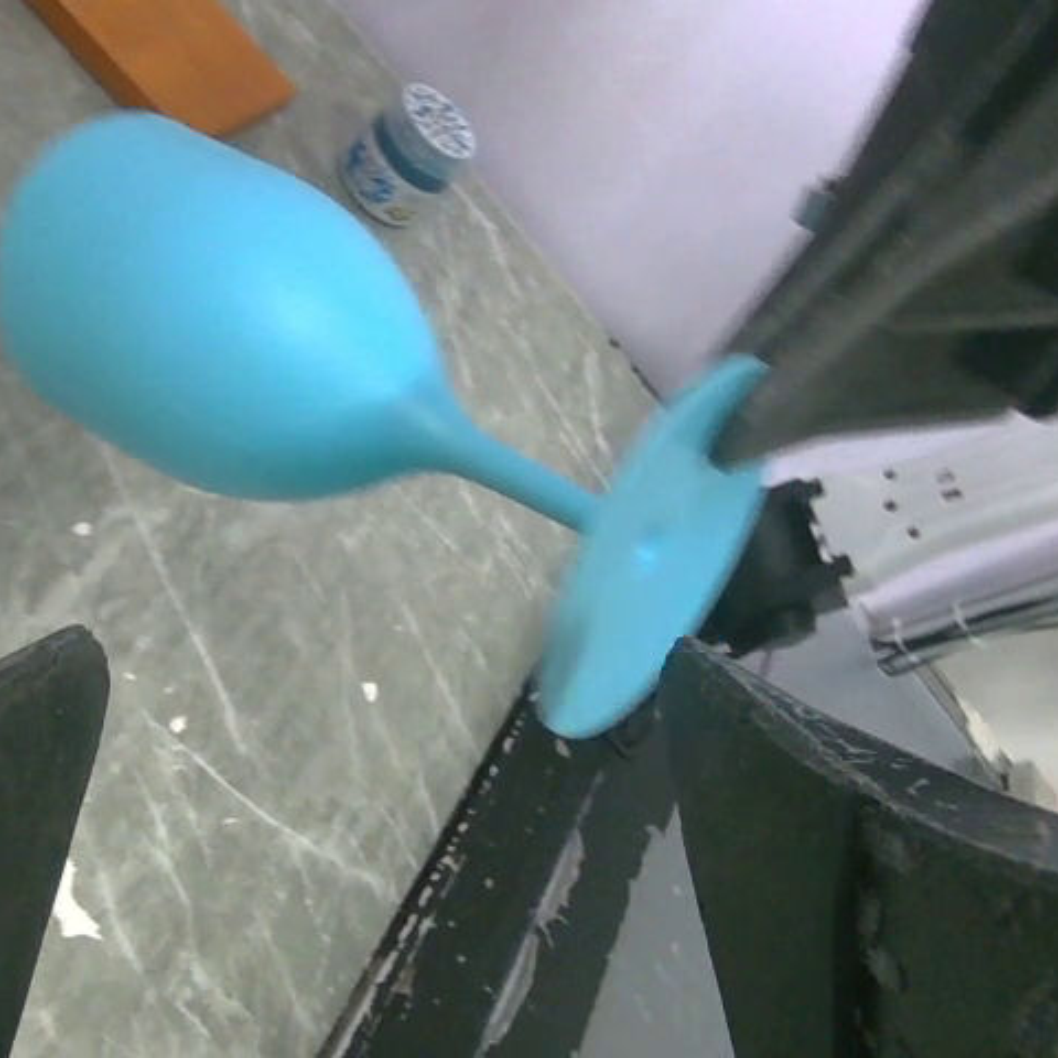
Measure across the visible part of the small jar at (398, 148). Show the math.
Physical size: about 6.4 cm
Edges: (371, 121), (443, 193)
Apparent size = sqrt((443 - 371)^2 + (193 - 121)^2) = 102 px
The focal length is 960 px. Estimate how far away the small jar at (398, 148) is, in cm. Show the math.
Depth = focal length * physical size / apparent size = 960 * 6.4 / 102 = 60.2 cm
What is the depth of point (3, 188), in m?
0.464
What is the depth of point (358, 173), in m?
0.631
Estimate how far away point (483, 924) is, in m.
0.462
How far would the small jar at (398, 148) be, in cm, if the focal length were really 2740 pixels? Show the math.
Depth = focal length * physical size / apparent size = 2740 * 6.4 / 102 = 171.9 cm
